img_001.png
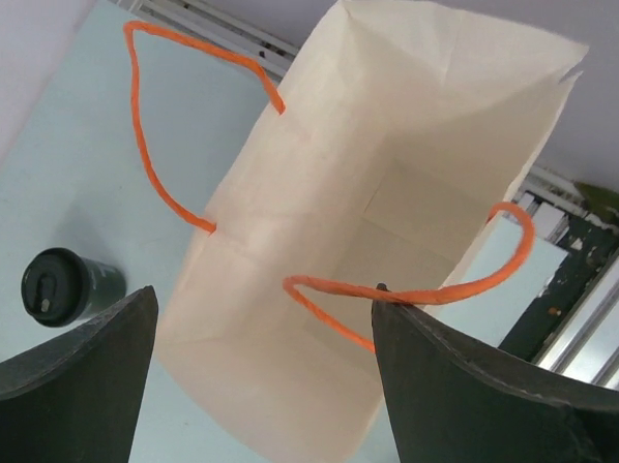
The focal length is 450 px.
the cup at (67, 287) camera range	47 cm
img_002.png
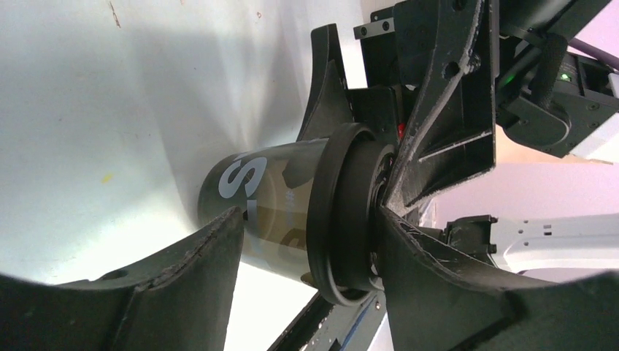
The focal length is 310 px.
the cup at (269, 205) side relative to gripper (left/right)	left
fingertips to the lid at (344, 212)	3 cm
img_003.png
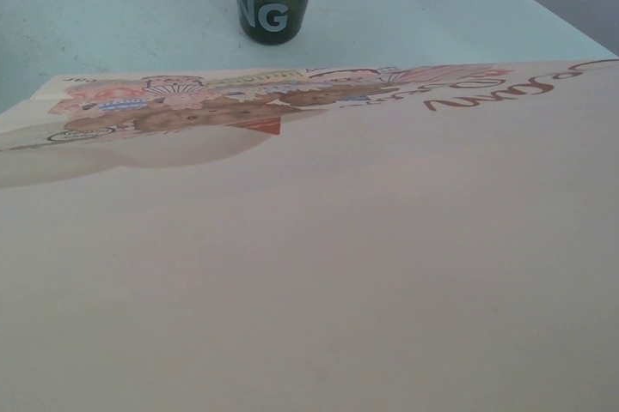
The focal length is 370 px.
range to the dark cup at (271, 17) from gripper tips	28 cm
